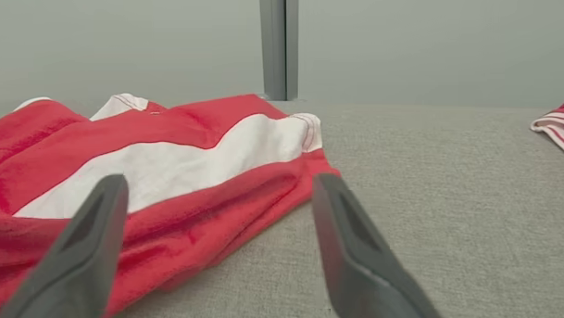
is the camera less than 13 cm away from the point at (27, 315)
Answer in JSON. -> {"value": true}
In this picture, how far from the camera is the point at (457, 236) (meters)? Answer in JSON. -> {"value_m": 0.262}
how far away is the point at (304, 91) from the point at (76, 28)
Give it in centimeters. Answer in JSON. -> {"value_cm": 42.2}
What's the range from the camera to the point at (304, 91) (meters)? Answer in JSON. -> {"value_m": 0.769}
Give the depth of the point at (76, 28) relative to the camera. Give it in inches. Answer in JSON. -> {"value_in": 30.1}
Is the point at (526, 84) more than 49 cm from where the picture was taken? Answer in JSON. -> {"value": true}
